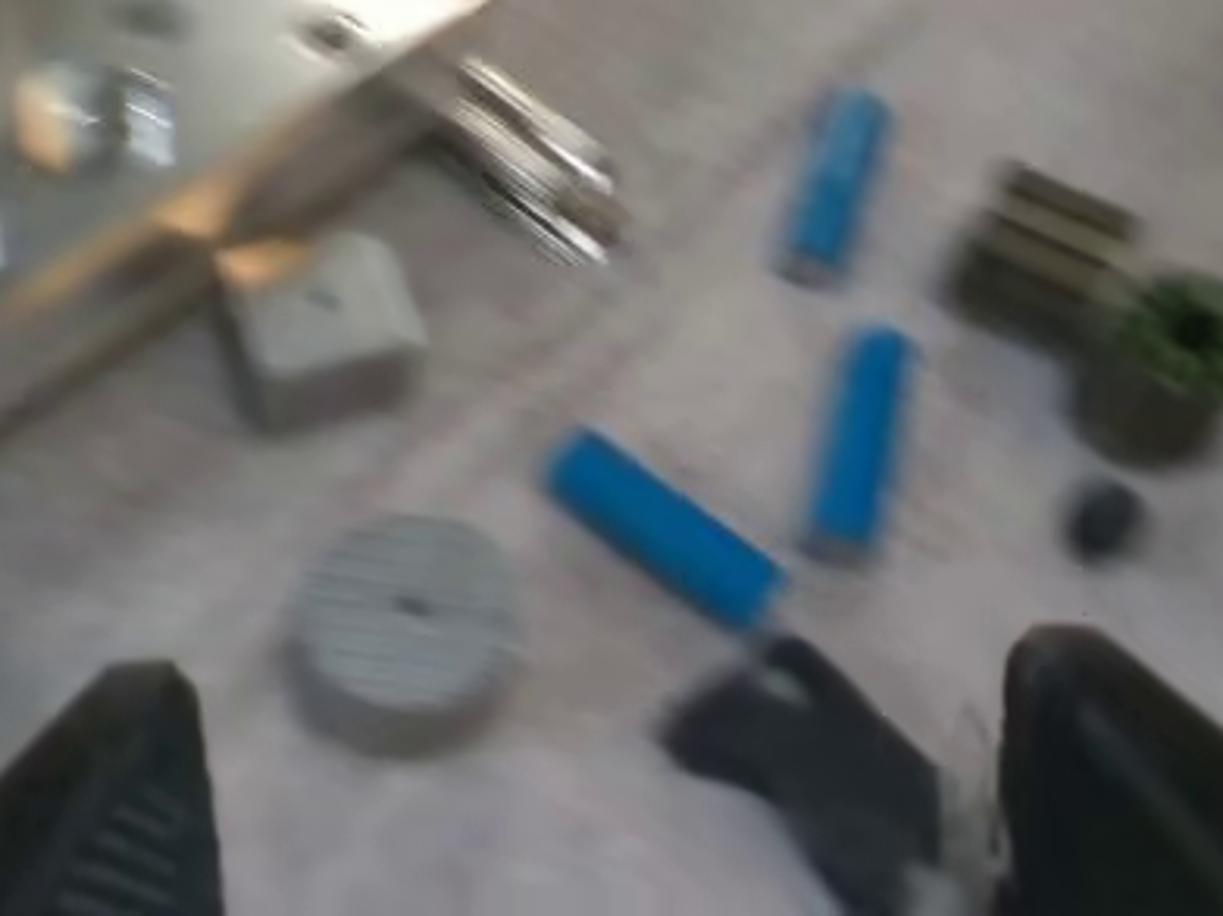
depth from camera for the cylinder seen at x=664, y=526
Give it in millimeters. 453 millimeters
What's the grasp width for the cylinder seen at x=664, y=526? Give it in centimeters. 2.1 centimeters
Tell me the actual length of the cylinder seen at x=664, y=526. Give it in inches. 2.5 inches
